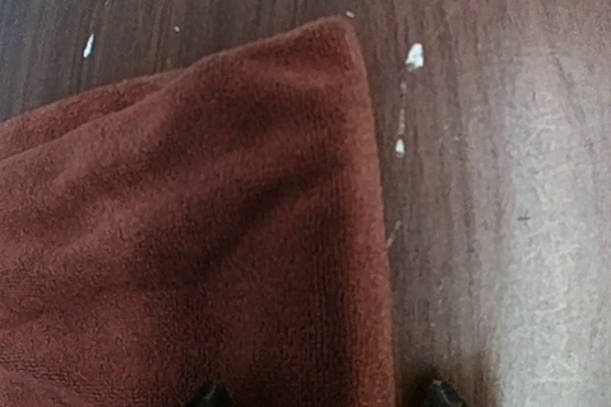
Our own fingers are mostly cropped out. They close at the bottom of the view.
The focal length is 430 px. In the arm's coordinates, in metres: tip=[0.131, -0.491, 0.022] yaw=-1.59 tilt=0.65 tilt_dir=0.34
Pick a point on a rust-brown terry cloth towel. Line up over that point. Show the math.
Rust-brown terry cloth towel: pixel (152, 237)
Spot straight below the gripper: (329, 401)
Offset right in the image ~ -0.050 m
Offset up in the image ~ 0.041 m
Image right, in the arm's axes = (cos(yaw), sin(yaw)) = (cos(-1.59), sin(-1.59)) = (-0.019, -1.000)
Image up, in the arm's axes = (-sin(yaw), cos(yaw)) = (1.000, -0.019)
Move = offset right * image right + offset up * image up = -0.050 * (-0.019, -1.000) + 0.041 * (1.000, -0.019) = (0.042, 0.049) m
Goal = tip + move = (0.131, -0.491) + (0.042, 0.049) = (0.173, -0.442) m
Distance to move = sqrt(0.042**2 + 0.049**2) = 0.065 m
Lined up to begin with (within 0.02 m)? 0.065 >= 0.02, so no
